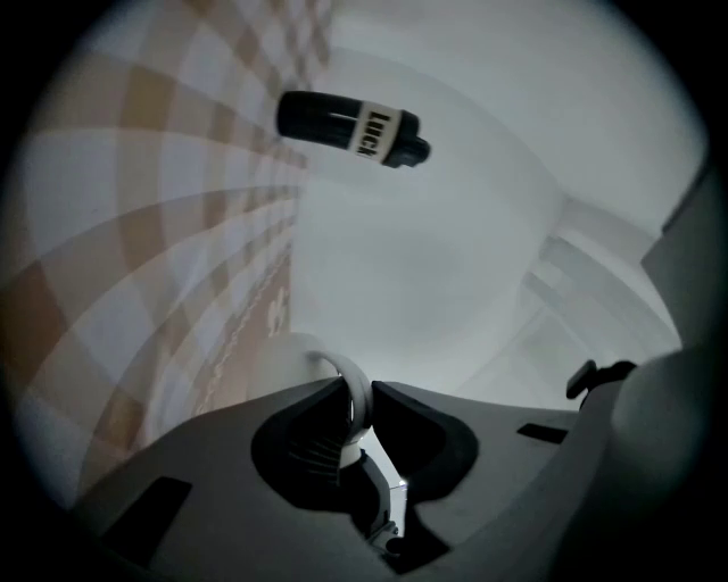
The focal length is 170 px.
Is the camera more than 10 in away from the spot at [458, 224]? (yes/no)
Yes.
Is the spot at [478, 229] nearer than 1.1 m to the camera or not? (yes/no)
Yes.
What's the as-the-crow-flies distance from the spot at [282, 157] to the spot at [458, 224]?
Close to 544 mm.
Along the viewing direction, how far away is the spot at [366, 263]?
I'd estimate 564 mm.
